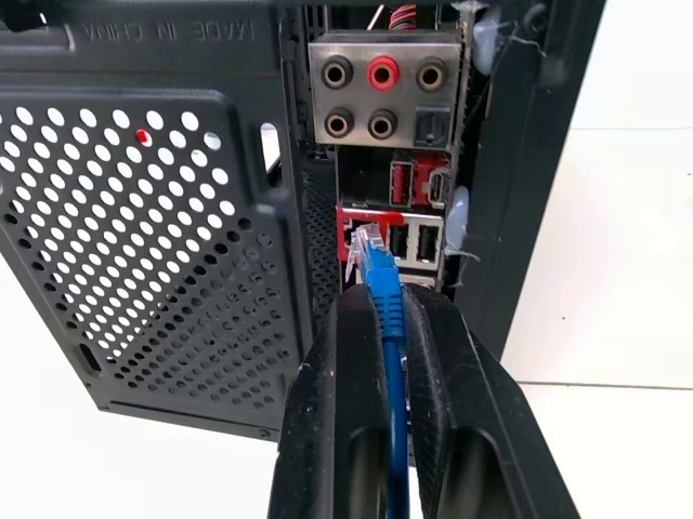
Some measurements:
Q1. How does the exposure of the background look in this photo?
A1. Very bright, nearly washed out

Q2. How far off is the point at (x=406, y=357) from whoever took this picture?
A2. Estimated at 3.2 inches.

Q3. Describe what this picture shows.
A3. A black gripper holds a blue network cable with a clear plug up to the ports of a black computer case.

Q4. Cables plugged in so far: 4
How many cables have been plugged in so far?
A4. So far, 4 cables have been plugged in.

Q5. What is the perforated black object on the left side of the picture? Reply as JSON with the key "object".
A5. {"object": "computer case panel"}

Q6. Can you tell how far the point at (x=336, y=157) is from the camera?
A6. Estimated at 4.7 inches.

